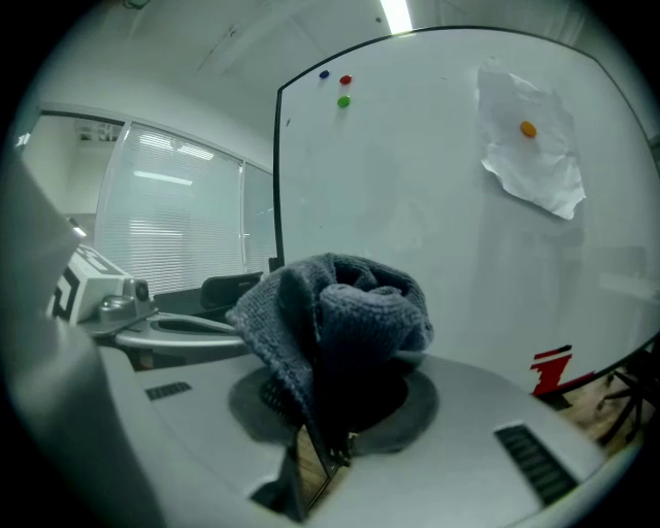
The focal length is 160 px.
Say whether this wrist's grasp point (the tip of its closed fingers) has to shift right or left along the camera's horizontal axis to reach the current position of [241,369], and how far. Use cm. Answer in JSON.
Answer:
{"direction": "left", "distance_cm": 3.4}

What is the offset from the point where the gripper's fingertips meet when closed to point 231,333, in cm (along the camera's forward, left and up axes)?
(0.7, 8.1, -0.8)

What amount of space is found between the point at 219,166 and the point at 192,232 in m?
0.763

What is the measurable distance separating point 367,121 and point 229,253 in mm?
1630

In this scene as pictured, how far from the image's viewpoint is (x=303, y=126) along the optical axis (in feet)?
1.001

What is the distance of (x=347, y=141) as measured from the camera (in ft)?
0.839

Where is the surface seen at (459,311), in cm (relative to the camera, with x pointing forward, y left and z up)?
(18.5, -18.3, -7.1)

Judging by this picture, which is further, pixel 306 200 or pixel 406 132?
pixel 306 200

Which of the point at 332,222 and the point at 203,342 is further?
the point at 332,222

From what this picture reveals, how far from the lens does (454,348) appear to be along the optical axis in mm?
187

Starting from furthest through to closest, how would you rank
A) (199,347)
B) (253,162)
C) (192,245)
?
(253,162) > (192,245) > (199,347)

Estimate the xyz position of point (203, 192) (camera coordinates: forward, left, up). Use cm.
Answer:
(114.3, 123.2, 67.2)

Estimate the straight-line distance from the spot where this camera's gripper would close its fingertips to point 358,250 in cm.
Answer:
17.6

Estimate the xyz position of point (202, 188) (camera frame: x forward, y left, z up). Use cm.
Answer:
(112.9, 124.2, 71.2)

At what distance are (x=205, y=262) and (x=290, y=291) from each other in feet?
5.256

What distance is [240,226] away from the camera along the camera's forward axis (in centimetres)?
152.4

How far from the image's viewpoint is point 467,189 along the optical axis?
170 mm

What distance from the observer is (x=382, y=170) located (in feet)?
0.754

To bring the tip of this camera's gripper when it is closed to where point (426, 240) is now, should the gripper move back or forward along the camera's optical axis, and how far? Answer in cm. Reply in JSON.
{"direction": "forward", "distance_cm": 9.9}

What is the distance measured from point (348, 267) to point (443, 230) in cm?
19.0

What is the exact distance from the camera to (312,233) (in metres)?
0.302

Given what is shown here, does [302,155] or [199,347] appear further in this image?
[302,155]

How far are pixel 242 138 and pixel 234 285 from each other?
193.1 cm

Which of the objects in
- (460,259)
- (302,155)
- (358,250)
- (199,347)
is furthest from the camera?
(302,155)

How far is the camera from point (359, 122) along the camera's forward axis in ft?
0.788

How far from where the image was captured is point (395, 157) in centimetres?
21.7

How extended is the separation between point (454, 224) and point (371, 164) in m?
0.164
